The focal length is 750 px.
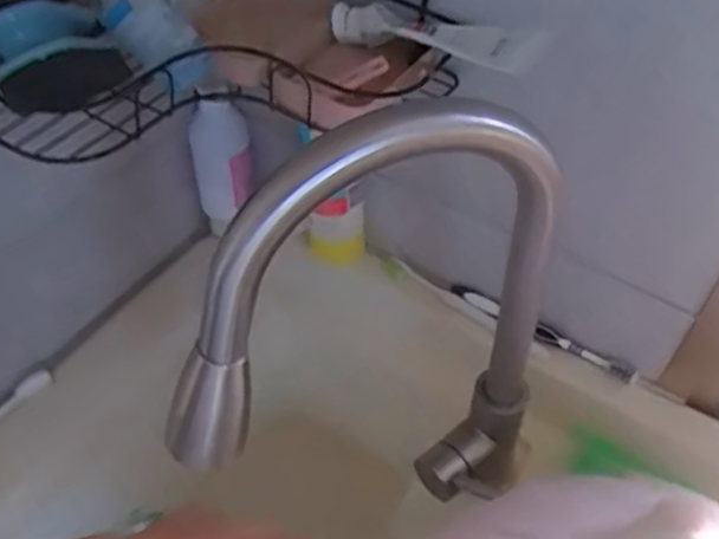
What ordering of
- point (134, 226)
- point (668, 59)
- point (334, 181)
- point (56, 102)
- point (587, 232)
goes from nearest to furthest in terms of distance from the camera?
point (334, 181), point (56, 102), point (668, 59), point (587, 232), point (134, 226)

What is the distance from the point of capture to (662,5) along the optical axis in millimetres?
566

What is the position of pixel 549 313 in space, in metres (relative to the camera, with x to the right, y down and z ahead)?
(0.177, 0.041, 0.703)

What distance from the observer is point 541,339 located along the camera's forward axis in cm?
71.9

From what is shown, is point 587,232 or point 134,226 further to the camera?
point 134,226

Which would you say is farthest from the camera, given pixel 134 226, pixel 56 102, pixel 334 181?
pixel 134 226

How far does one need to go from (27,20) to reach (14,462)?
16.15 inches

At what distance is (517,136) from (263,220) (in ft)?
0.465

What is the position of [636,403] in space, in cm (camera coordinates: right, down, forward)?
(25.1, 12.1, 68.6)

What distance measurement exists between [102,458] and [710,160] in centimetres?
59.5

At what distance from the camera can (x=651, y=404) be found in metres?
0.687

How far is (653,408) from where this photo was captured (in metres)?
0.686

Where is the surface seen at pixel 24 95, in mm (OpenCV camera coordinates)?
(-211, -110, 464)

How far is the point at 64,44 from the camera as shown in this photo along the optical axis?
17.64 inches

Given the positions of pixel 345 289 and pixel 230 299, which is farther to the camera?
pixel 345 289

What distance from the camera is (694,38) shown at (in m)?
0.579

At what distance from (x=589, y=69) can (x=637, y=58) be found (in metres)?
0.037

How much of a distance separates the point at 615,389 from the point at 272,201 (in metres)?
0.450

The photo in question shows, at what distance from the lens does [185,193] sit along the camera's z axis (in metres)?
0.826

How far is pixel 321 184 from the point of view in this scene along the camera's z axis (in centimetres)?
36.6

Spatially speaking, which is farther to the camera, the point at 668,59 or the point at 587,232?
the point at 587,232

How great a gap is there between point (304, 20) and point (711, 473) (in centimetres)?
51.6

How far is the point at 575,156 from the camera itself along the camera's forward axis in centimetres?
63.7
